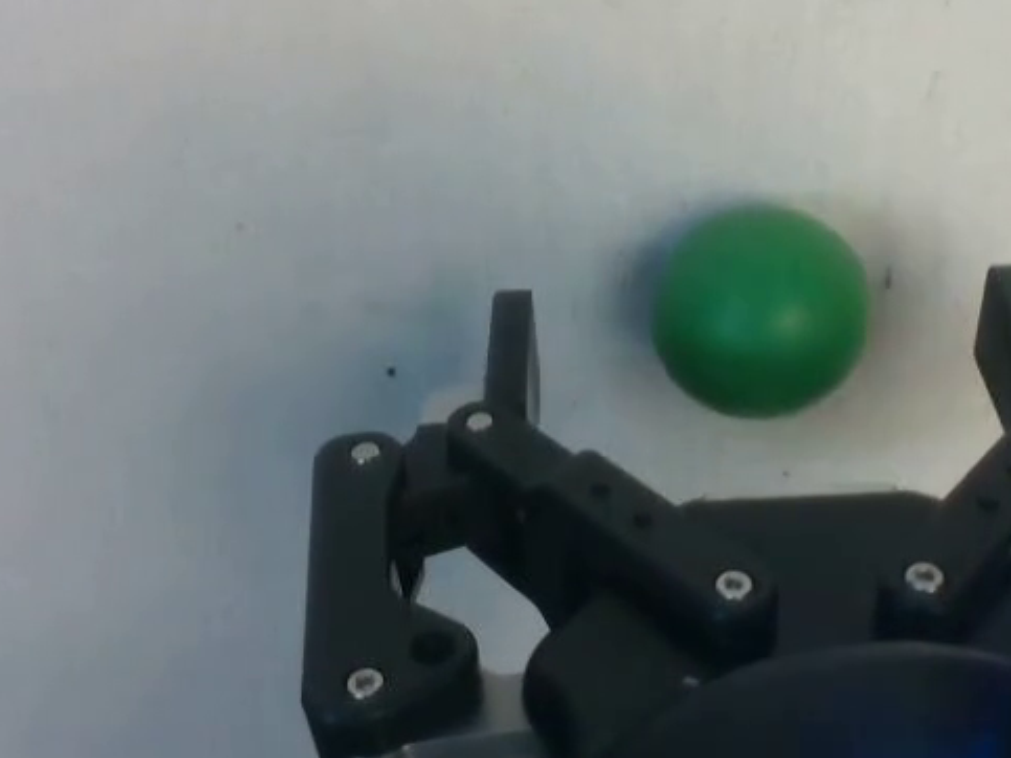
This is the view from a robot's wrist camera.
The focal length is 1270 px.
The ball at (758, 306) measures 0.044 metres across.
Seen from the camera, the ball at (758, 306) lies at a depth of 0.238 metres.
